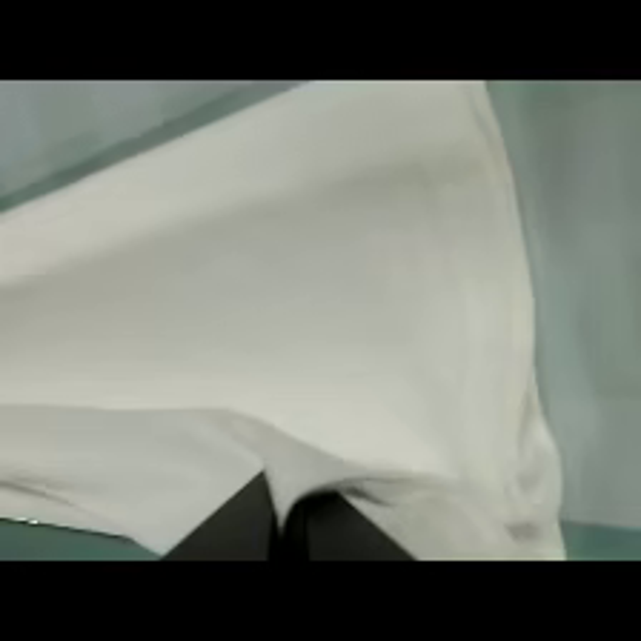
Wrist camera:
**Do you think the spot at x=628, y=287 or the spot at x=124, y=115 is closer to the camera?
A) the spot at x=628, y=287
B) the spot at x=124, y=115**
A

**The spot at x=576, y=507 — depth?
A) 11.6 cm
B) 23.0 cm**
B

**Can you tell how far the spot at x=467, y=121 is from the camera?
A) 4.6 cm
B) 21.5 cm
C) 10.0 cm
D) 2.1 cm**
B

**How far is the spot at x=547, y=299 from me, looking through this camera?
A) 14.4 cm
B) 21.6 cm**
B

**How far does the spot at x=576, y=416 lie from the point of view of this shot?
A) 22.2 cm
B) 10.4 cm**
A

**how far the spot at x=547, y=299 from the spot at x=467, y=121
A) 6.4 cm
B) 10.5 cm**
A

